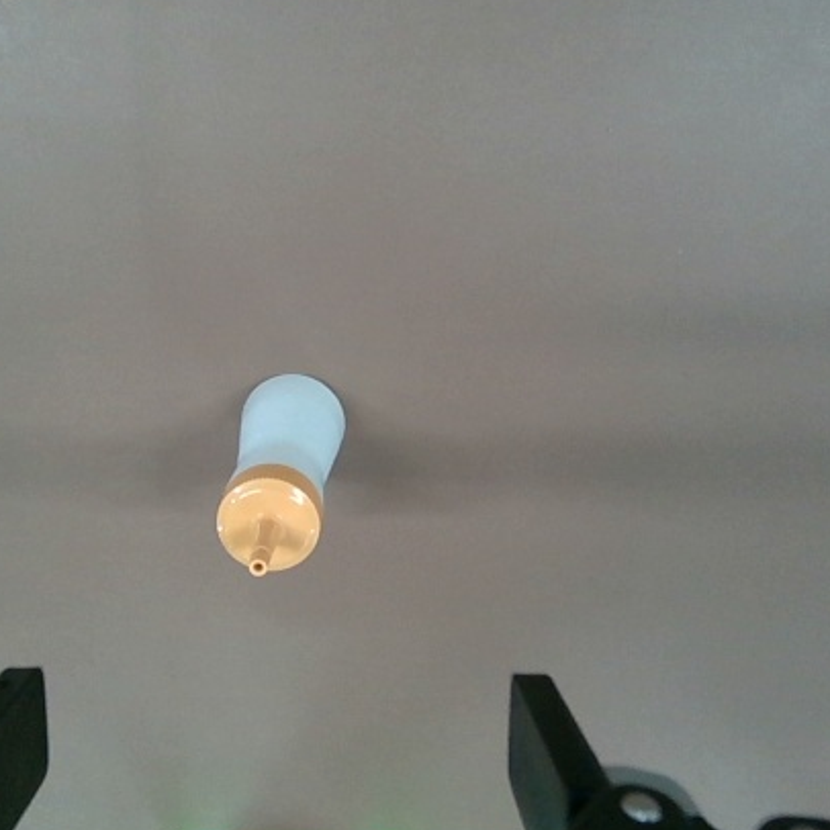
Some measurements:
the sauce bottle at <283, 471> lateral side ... Left
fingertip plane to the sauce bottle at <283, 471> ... 248 mm
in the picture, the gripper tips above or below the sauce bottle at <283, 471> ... Below
